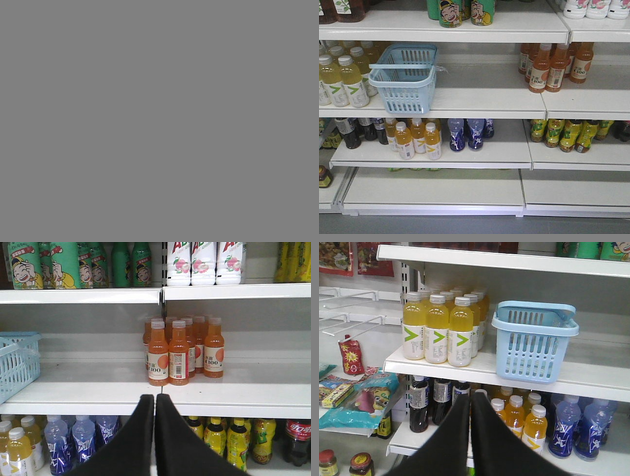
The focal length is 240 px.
The coke at pixel (298, 439) sits 77.9 centimeters from the camera.
Taking depth into account, the coke at pixel (298, 439) and pixel (146, 294) are 67.2 centimeters apart.
The distance between the lens and pixel (146, 294) is 55.5 centimeters.
Measured point to point, pixel (126, 325) and pixel (164, 425) are 86.8 centimeters apart.
From where the picture was taken, pixel (126, 325) is about 93.7 centimeters away.
